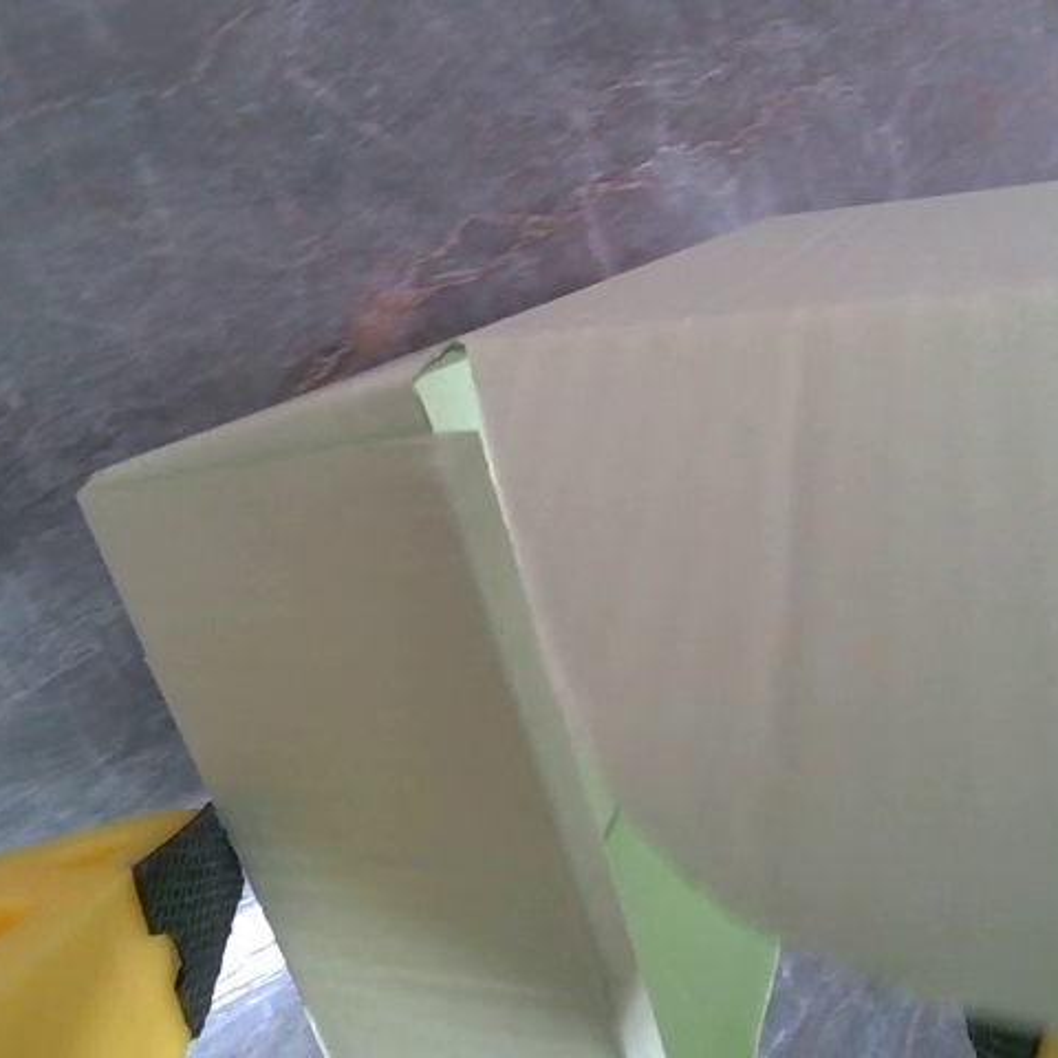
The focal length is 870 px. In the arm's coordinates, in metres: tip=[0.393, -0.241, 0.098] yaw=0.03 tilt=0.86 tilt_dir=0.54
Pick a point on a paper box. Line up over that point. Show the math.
Paper box: at (488, 594)
Where the gripper would land: (257, 708)
Error right in the image ≈ -0.020 m (measured in the arm's xy plane; from this camera angle, the point appears right of the landing spot)
Error up in the image ≈ 0.032 m
Image right, in the arm's axes = (cos(yaw), sin(yaw)) = (cos(0.03), sin(0.03)) = (1.000, 0.030)
Image up, in the arm's axes = (-sin(yaw), cos(yaw)) = (-0.030, 1.000)
Move = error right × image right + error up × image up = -0.020 × (1.000, 0.030) + 0.032 × (-0.030, 1.000) = (-0.021, 0.031) m
New position = tip + move = (0.393, -0.241) + (-0.021, 0.031) = (0.372, -0.210) m
Length of the move = √((-0.021)² + 0.031²) = 0.037 m
Lined up already (within 0.02 m)? 0.037 ≥ 0.02, so no
